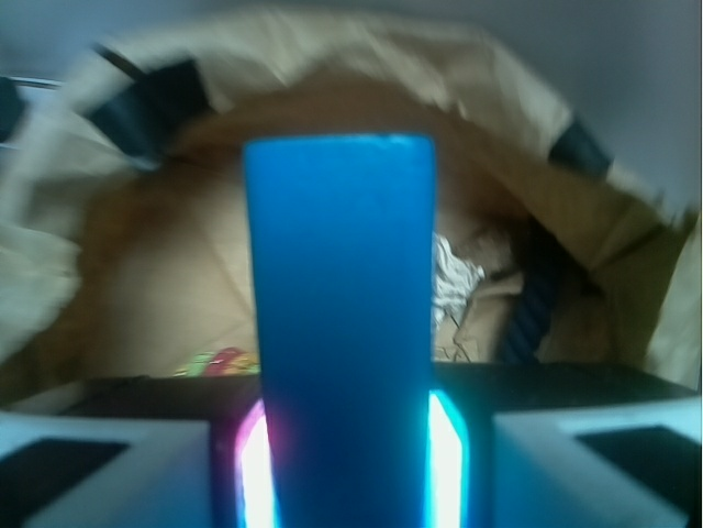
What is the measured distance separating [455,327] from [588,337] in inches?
2.51

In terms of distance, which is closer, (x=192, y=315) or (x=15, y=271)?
(x=15, y=271)

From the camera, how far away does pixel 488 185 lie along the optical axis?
0.597ft

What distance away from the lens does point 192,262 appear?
7.15 inches

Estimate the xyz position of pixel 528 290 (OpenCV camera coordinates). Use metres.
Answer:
(0.094, 0.010, 0.172)

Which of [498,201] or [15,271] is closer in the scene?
[15,271]

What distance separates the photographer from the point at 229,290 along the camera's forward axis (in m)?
0.18

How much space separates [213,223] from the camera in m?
0.19

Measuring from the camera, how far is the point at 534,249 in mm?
176

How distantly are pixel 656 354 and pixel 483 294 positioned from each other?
3.45 inches

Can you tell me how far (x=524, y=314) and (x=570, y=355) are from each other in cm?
3.3

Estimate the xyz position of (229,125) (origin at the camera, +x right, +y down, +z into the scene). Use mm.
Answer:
(-51, -70, 174)

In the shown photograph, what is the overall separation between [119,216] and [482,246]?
18.0cm

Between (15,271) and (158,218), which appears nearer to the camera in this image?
(15,271)

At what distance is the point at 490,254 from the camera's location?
17.5cm

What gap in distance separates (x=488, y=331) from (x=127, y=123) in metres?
0.18

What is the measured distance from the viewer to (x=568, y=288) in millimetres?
172

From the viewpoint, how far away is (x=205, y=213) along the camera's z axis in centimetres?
18.6

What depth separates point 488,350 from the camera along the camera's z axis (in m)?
0.19

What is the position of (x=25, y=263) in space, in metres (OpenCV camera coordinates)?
(-0.086, -0.002, 0.095)
